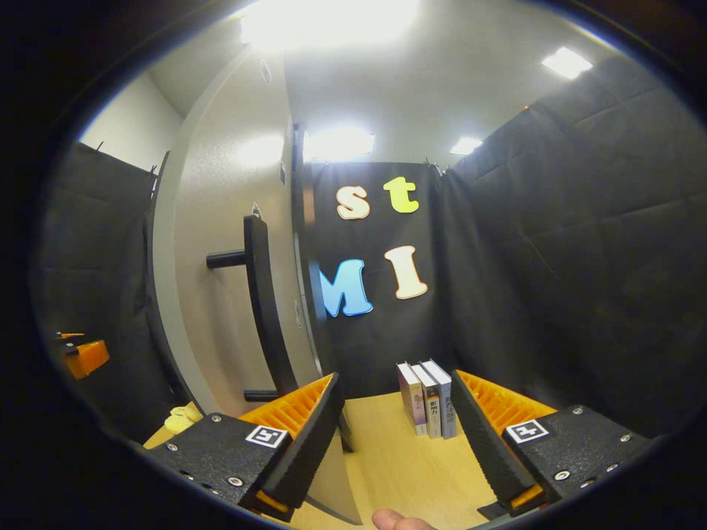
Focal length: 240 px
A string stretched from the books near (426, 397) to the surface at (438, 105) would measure 3.043 m.
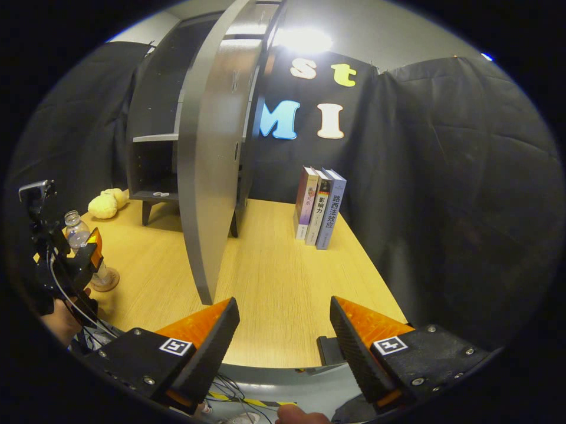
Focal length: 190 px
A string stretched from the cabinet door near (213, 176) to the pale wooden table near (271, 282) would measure 0.342 m.
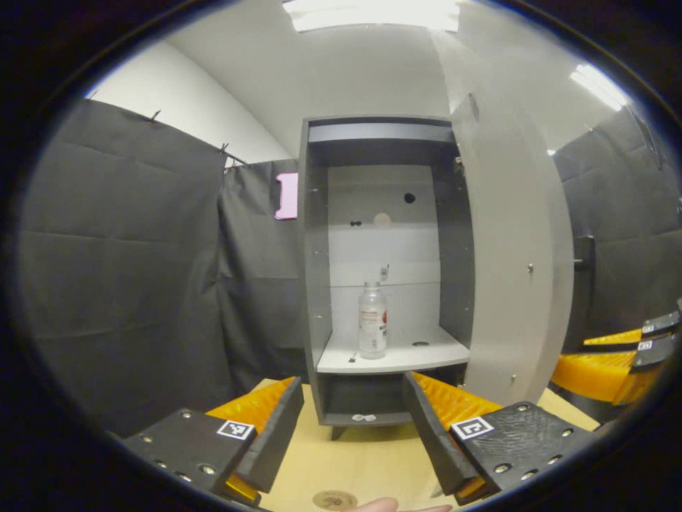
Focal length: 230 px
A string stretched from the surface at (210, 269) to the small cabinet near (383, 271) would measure 0.990 m.
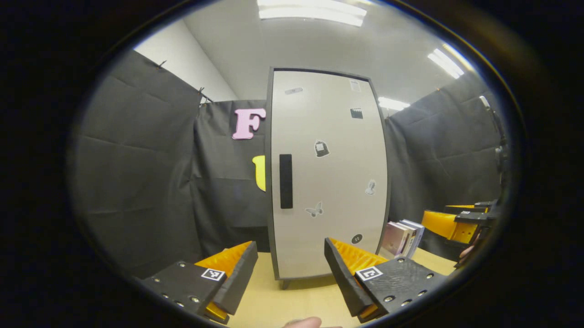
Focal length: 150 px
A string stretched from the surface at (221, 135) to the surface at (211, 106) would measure 0.407 m.
